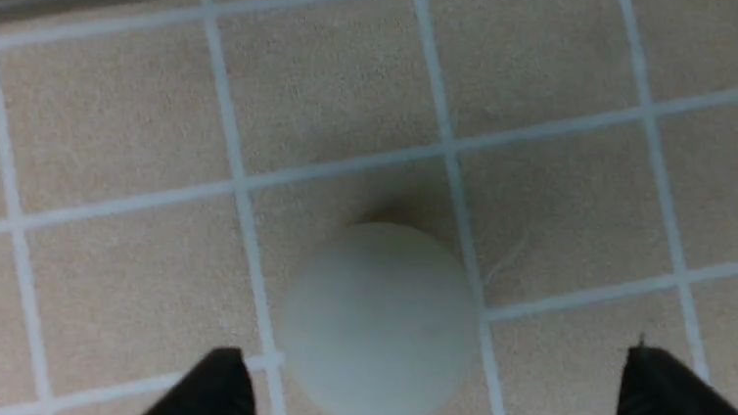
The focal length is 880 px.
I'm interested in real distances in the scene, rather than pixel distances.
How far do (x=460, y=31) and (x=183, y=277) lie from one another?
0.270 ft

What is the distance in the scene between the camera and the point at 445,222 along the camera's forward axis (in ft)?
0.647

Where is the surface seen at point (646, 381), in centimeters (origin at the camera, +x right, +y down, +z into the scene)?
(3.2, 2.0, 10.2)

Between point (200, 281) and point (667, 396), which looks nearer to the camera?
point (667, 396)

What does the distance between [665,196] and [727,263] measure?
0.021 metres

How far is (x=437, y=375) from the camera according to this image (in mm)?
161

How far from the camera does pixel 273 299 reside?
195mm

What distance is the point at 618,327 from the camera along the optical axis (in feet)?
0.648

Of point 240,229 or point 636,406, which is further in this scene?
point 240,229

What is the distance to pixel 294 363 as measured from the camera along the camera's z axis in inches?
6.62

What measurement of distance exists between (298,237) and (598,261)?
68 mm

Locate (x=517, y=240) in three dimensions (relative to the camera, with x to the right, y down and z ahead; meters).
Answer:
(0.033, 0.007, 0.198)

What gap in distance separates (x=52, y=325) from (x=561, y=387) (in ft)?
0.365

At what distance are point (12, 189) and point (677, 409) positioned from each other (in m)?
0.150

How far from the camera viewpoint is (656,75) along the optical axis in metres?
0.201

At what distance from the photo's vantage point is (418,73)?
0.652 ft

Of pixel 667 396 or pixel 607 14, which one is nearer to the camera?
pixel 667 396

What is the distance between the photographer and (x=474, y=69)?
0.199m

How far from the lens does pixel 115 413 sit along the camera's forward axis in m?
0.193

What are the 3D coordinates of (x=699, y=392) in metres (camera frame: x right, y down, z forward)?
(0.037, 0.021, 0.098)

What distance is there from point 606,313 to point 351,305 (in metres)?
0.067
